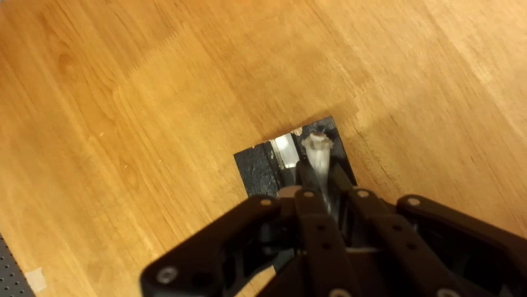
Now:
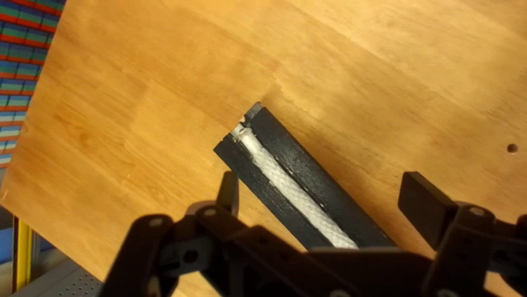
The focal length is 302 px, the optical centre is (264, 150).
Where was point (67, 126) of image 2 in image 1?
[49, 35]
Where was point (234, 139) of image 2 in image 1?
[272, 154]
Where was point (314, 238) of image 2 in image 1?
out of view
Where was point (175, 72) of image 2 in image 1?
[222, 28]
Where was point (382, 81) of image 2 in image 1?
[502, 164]
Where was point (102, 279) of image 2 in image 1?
[11, 247]
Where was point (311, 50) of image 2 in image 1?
[422, 80]
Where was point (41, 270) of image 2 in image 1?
out of view
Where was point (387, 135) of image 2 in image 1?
hidden
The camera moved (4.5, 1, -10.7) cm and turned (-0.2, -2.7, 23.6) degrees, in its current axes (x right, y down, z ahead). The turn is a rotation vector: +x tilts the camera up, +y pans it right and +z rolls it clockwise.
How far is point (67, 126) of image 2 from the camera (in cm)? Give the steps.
Match in image 1: (49, 35)
Lens distortion: small
Without the rotation = (49, 35) rotated by (0.2, 2.7, -23.6) degrees = (42, 128)
Parallax in x = 42 - 67 = -25 px
Pixels from centre = 42 - 264 = -222 px
Depth = (focal length · move right - pixels from centre · move ahead) / parallax = (302 · 4.5 - (-222) · (-10.7)) / (-25) = (1359 - 2375.4) / (-25) = -1016.4 / (-25) = 40.7 cm
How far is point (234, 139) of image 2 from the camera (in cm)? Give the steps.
Match in image 1: (272, 154)
Lens distortion: small
Without the rotation = (272, 154) rotated by (0.2, 2.7, -23.6) degrees = (287, 147)
Parallax in x = 287 - 234 = 53 px
Pixels from centre = 287 - 264 = 23 px
Depth = (focal length · move right - pixels from centre · move ahead) / parallax = (302 · 4.5 - 23 · (-10.7)) / 53 = (1359 - (-246.1)) / 53 = 1605.1 / 53 = 30.3 cm
